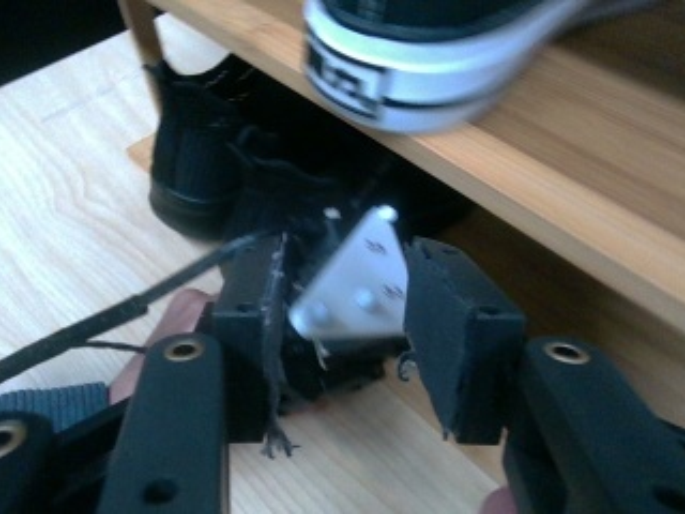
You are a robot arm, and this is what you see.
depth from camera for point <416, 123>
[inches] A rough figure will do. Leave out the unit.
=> 6
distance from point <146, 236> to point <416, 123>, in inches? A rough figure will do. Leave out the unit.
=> 11
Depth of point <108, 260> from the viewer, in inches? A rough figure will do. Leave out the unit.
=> 13
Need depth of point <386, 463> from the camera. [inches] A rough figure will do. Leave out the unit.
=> 11
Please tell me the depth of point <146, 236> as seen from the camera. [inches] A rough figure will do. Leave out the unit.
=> 14
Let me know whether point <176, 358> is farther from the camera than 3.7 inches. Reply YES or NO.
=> NO
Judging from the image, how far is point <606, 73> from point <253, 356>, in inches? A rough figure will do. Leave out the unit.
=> 7
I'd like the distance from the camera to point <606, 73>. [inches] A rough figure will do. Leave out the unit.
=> 7
